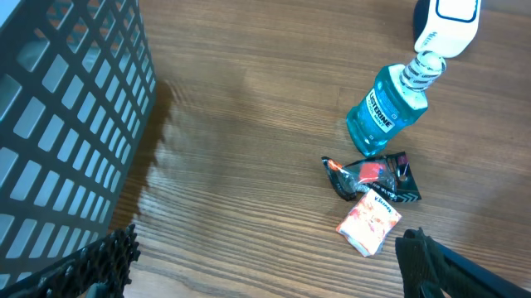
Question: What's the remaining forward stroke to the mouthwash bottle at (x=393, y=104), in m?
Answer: 0.237

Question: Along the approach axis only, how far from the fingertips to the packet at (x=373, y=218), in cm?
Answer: 20.3

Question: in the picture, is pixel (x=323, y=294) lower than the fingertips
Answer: yes

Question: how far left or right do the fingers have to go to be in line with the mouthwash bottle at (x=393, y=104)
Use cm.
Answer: right: 15.0

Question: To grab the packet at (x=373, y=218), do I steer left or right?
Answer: right

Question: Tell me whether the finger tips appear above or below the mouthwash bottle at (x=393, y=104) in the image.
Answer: below

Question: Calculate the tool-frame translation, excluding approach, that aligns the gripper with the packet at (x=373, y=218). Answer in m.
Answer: right: 0.139, then down: 0.160

